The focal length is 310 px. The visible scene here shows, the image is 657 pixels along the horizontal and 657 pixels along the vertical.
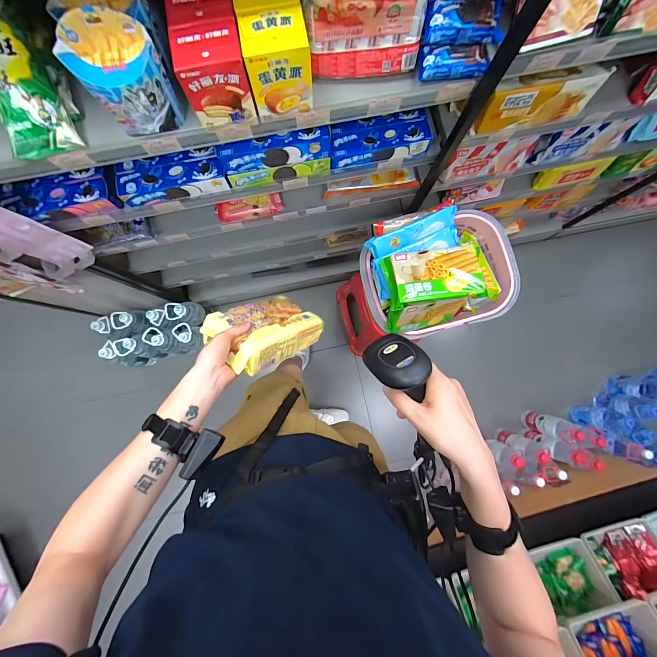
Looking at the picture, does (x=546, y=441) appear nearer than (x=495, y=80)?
No

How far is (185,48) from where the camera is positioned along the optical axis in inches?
15.35

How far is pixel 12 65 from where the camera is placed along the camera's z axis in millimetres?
420

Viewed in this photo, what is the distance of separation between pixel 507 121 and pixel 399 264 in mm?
353

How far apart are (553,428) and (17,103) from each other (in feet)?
6.053

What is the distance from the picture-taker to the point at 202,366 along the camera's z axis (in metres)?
0.477

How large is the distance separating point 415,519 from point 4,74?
84.8 centimetres

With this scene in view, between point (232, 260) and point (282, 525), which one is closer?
point (282, 525)

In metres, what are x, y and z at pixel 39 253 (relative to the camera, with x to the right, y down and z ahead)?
(-0.634, -0.164, 0.672)

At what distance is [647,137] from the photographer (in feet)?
2.687

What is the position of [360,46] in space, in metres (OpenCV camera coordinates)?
(0.047, -0.421, 0.457)

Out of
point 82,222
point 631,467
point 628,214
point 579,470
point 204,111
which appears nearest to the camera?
point 204,111

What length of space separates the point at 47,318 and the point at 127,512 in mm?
1775

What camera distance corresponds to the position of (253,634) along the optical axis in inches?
7.61

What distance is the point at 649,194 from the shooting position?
129.4cm

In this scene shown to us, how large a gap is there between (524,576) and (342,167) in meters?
0.722

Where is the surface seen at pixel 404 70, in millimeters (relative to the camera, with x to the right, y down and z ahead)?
(121, -410, 487)

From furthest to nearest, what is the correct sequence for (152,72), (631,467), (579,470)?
(579,470)
(631,467)
(152,72)

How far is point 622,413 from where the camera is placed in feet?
4.531

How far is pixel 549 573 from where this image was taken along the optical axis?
3.292 ft

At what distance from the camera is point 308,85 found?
0.444 metres

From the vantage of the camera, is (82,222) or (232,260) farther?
(232,260)

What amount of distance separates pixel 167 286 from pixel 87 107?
73.2cm
